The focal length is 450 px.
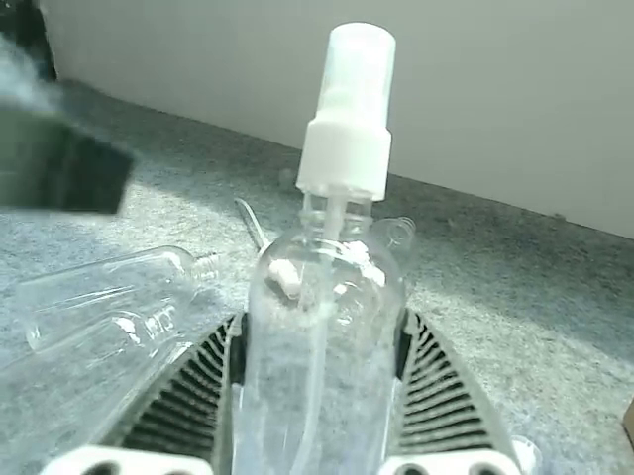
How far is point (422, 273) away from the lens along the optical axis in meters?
0.34

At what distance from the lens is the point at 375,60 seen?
108 millimetres

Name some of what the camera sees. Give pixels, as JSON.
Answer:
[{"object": "clear bottle", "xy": [321, 327]}]

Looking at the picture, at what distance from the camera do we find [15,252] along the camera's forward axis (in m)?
0.33

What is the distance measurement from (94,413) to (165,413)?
17.7cm

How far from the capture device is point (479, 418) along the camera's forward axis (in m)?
0.09

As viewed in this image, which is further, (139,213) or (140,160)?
(140,160)

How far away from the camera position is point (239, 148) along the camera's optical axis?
1.688ft

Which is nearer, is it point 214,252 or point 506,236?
point 214,252

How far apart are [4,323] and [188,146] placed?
0.29 m

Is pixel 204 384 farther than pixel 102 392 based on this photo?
No

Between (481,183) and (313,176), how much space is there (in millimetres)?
377

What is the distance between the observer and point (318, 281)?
0.10 meters

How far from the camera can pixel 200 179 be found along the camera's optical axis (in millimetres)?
448

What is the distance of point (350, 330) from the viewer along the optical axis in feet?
0.34

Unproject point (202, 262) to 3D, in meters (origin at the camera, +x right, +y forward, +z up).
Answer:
(-0.086, 0.303, -0.017)

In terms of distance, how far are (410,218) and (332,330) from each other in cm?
31.6

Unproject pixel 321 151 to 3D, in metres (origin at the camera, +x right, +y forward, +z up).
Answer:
(-0.002, 0.107, 0.021)
